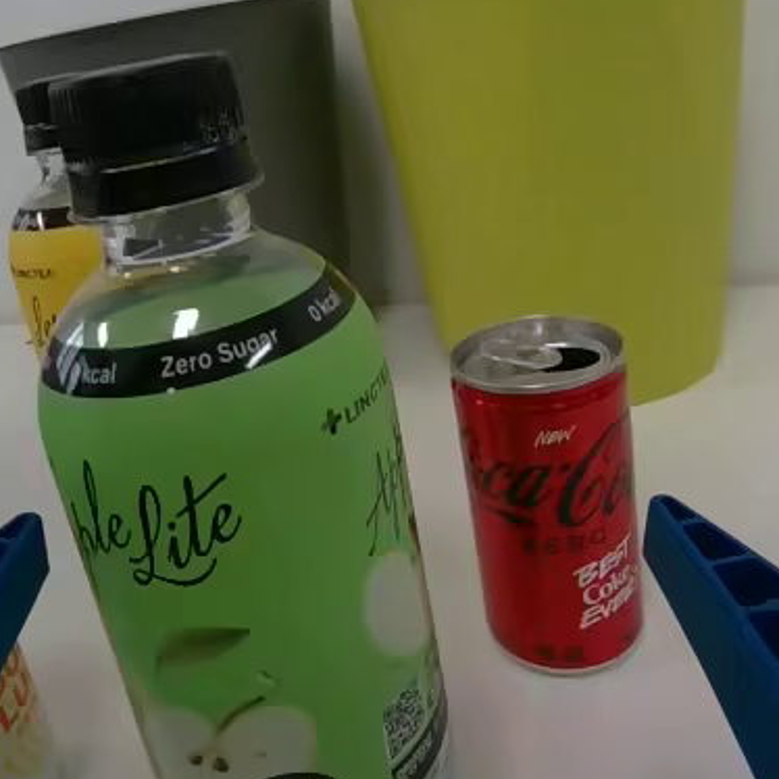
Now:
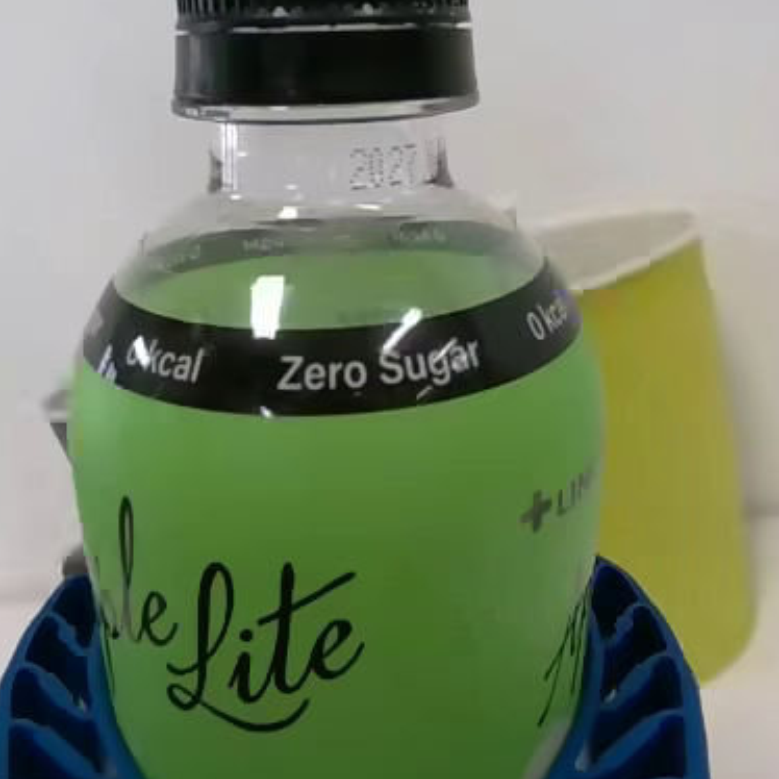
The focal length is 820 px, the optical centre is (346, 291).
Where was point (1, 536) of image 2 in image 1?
out of view
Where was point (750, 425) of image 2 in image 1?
[741, 180]
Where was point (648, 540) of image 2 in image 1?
[640, 227]
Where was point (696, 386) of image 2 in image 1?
[720, 68]
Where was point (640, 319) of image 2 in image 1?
out of view
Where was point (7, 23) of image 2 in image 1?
out of view
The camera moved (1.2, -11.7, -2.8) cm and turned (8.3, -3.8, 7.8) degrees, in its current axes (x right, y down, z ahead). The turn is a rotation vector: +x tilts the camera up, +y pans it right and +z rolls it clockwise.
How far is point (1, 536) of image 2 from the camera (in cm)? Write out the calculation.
Match in image 1: out of view, so can't triangulate
Depth by eye ≈ 77.7 cm
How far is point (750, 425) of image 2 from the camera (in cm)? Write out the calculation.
Match in image 1: (741, 180)
Lens distortion: small
Without the rotation = (741, 180) rotated by (-8.3, 3.8, -7.8) degrees = (793, 240)
Disparity in y = 240 - 425 = -185 px
Pixels from centre = 240 - 291 = -51 px
Depth = (focal length × move down - pixels from centre × move ahead) / disparity = (820 × (-11.7) - (-51) × (-2.8)) / (-185) = (-9594 - 142.8) / (-185) = -9736.8 / (-185) = 52.6 cm
